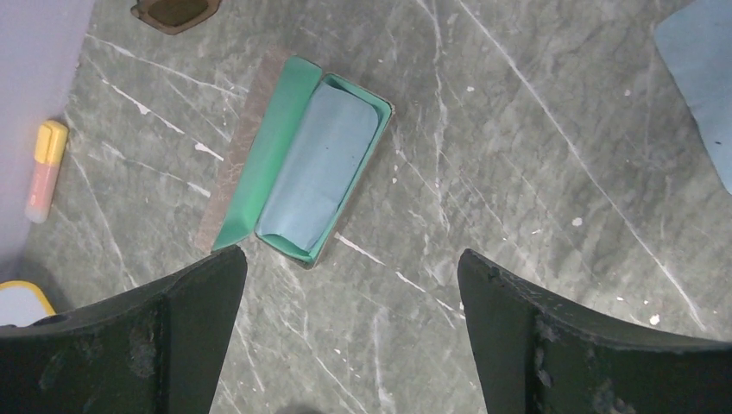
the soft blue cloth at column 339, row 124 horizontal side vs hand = left
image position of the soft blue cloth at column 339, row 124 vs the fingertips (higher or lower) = higher
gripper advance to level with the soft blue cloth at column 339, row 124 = 17.1 cm
